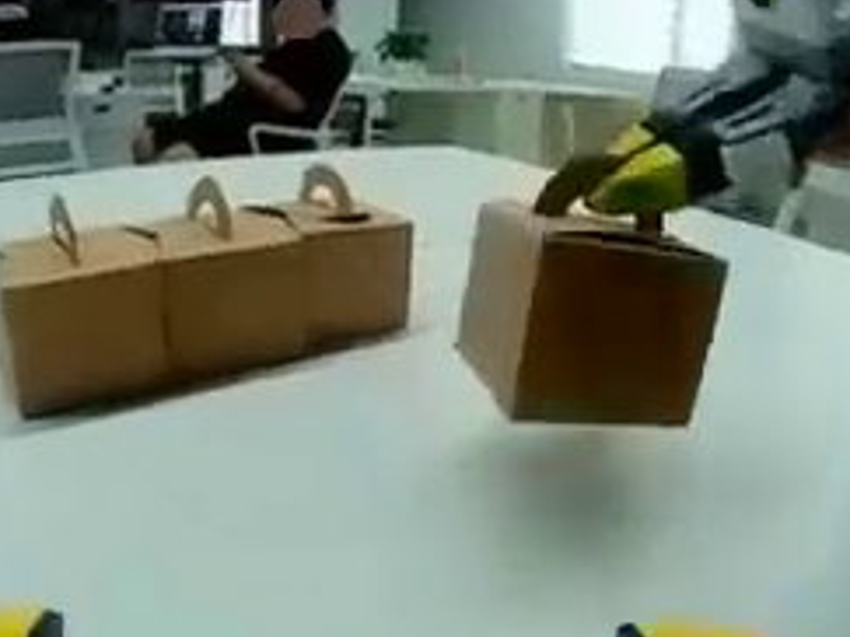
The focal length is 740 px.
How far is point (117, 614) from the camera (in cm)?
26.0
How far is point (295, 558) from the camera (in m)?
0.300
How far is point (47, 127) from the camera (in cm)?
258.6
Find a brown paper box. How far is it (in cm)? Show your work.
Location: (589, 316)
Endpoints: (569, 420), (606, 221)
Span in the image = sqrt((606 - 569)**2 + (420 - 221)**2) = 202 px
Actual span ~ 8.6 cm
Distance = focal length * actual span / span in the image = 740 * 8.6 / 202 = 31.5 cm
